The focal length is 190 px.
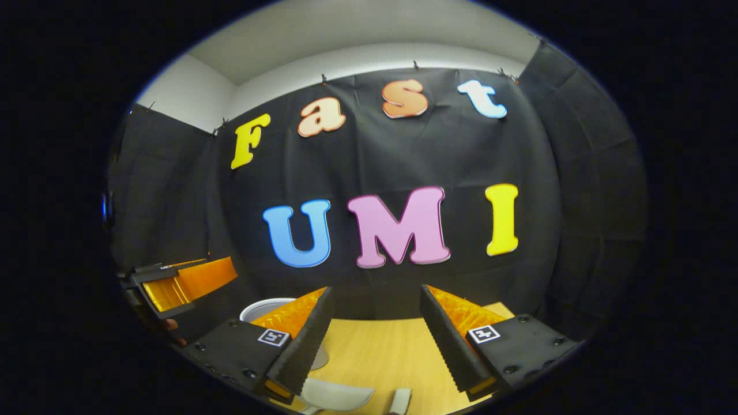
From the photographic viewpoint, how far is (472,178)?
18.55 inches

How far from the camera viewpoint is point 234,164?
597 mm

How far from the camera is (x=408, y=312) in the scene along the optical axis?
0.55 metres

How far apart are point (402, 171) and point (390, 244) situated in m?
0.24

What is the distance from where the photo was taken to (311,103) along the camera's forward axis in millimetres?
520

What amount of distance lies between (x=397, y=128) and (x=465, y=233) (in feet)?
1.33

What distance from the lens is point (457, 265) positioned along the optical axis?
511mm

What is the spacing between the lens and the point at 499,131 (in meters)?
0.43

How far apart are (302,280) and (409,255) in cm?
39.1

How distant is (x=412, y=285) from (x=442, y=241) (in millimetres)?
189

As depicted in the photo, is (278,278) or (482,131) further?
(278,278)

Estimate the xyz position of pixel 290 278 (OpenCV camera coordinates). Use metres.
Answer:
(-0.298, 0.281, 0.600)

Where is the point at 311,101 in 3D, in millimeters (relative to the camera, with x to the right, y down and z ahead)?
(-208, -446, 518)

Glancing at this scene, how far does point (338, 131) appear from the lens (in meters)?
0.52

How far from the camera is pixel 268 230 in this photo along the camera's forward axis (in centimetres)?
58.9

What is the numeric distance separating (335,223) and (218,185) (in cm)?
59.0

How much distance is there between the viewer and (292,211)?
569 millimetres

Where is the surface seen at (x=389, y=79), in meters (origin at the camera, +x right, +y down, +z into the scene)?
(0.064, -0.500, 0.458)

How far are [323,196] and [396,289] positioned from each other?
410mm
